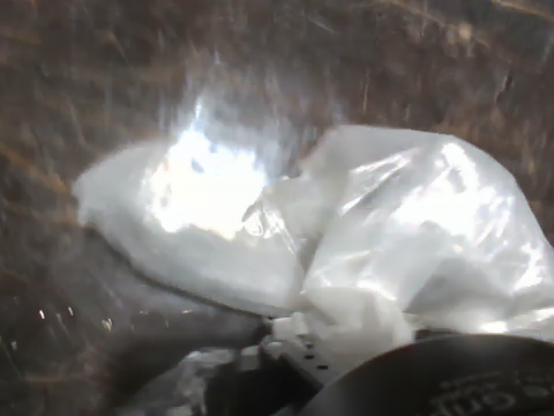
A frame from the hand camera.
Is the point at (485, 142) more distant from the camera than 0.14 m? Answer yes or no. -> yes
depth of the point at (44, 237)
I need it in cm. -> 22.8 cm
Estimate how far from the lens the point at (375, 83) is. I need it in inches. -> 10.5 in
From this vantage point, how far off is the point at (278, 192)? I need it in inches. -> 9.7 in
